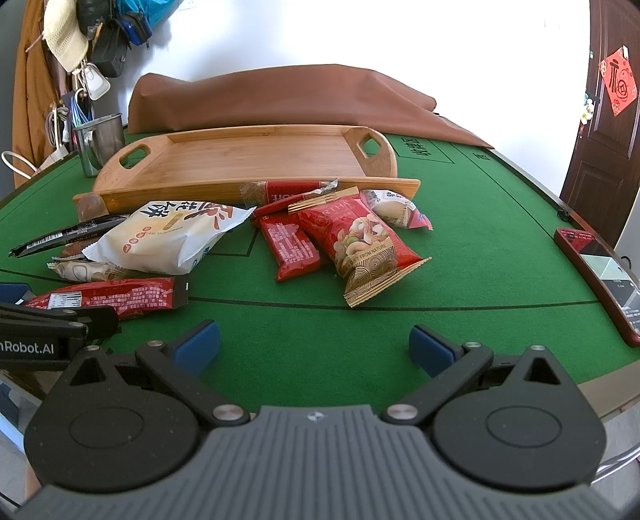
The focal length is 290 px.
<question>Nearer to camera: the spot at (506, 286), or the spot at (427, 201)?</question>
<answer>the spot at (506, 286)</answer>
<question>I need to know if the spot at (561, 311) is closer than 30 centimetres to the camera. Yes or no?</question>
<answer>yes</answer>
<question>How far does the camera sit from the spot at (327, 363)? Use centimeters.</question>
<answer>14.7 centimetres</answer>
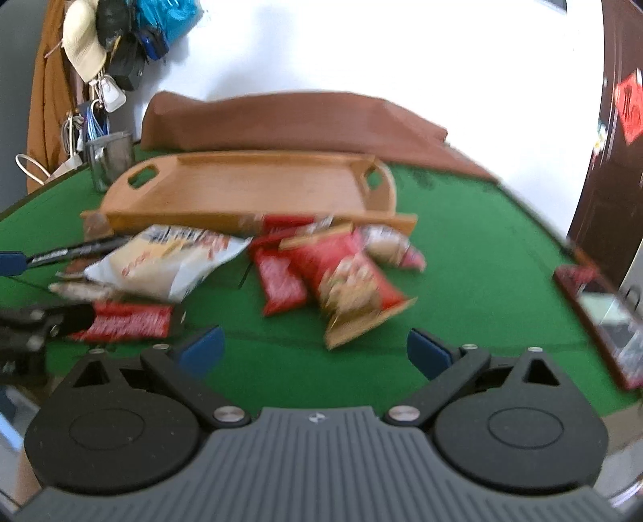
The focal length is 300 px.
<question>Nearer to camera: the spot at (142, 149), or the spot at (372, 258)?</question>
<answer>the spot at (372, 258)</answer>
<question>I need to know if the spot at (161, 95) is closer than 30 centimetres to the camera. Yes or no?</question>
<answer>no</answer>
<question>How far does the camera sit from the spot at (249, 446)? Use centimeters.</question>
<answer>4.5 centimetres</answer>
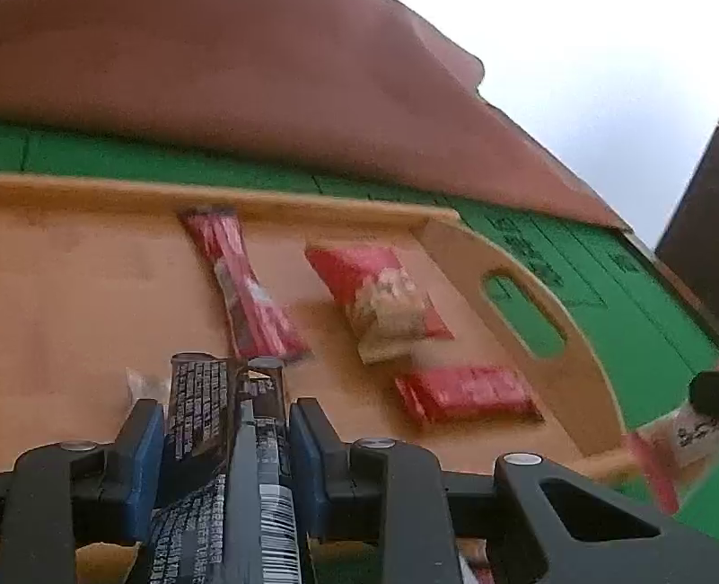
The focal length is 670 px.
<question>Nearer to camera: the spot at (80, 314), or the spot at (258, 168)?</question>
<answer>the spot at (80, 314)</answer>
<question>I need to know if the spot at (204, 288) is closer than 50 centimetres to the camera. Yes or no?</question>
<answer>yes</answer>
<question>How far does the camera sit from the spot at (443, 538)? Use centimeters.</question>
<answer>7.9 centimetres</answer>
